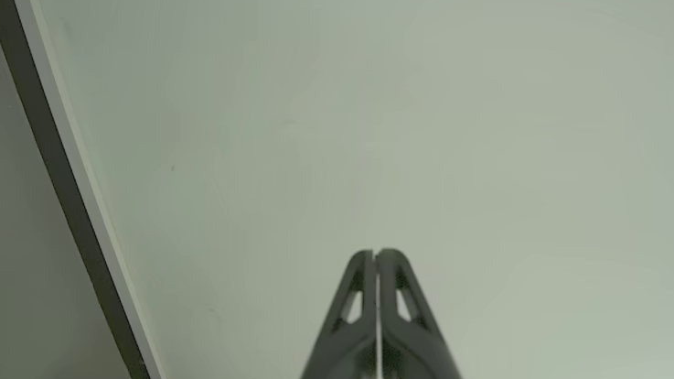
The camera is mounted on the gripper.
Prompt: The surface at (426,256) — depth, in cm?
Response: around 73.4 centimetres

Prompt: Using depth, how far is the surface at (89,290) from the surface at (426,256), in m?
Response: around 0.606 metres

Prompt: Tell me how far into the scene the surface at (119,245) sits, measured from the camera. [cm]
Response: around 78.2 centimetres

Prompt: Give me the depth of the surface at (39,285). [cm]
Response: around 69.9 centimetres

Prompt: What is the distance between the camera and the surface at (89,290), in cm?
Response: around 81.4 centimetres

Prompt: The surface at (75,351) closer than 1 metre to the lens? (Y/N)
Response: Y

